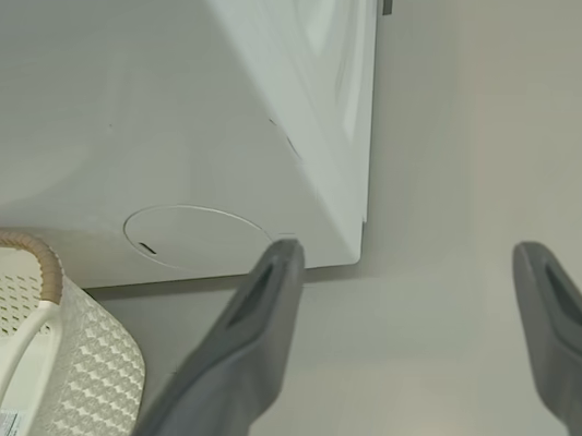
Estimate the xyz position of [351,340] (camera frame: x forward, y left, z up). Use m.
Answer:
(0.443, -0.048, -0.102)

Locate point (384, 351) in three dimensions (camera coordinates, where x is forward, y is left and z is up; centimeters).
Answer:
(42.6, -7.4, -10.8)

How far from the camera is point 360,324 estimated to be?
1.472 feet

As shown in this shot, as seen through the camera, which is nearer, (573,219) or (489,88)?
(573,219)

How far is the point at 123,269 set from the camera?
1.597ft

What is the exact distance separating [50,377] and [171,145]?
161mm

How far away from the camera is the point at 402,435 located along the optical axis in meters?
0.380

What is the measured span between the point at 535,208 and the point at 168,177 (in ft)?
1.009

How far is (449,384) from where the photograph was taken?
390mm

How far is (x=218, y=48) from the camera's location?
28.2 cm

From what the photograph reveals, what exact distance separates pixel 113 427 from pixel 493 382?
286 mm

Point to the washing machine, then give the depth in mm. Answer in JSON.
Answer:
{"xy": [146, 67], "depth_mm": 296}

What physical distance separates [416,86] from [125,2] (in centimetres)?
40.5

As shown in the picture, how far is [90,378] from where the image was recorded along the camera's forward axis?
395 mm

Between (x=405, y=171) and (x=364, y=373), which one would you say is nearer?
(x=364, y=373)

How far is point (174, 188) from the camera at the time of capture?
380 millimetres

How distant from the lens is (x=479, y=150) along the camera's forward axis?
51.7 centimetres

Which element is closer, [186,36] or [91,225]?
[186,36]
